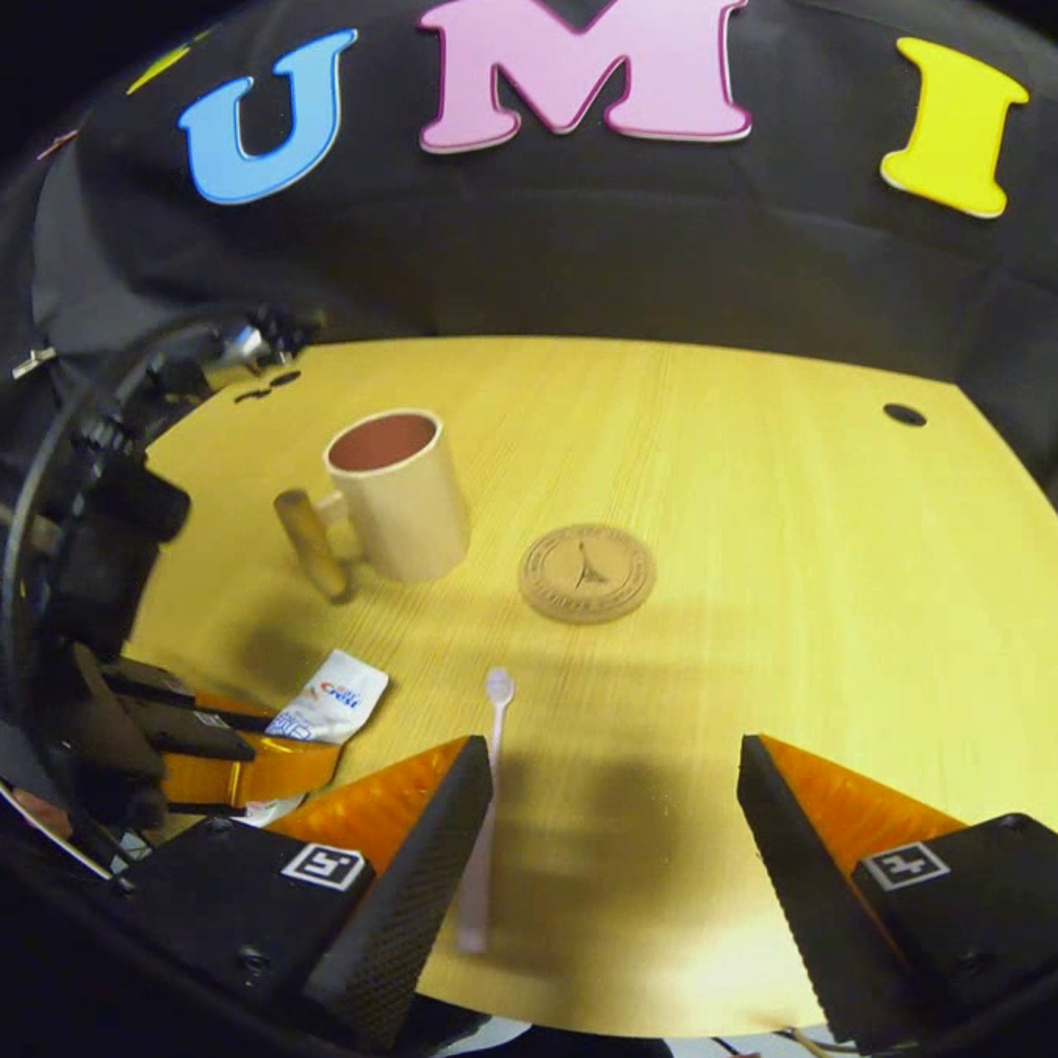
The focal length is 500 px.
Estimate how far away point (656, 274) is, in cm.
53.4
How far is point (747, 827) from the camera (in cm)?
16.8
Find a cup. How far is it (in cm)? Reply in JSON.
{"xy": [390, 470], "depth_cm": 24.9}
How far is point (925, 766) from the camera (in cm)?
17.6
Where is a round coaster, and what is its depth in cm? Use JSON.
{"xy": [586, 567], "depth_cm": 30.0}
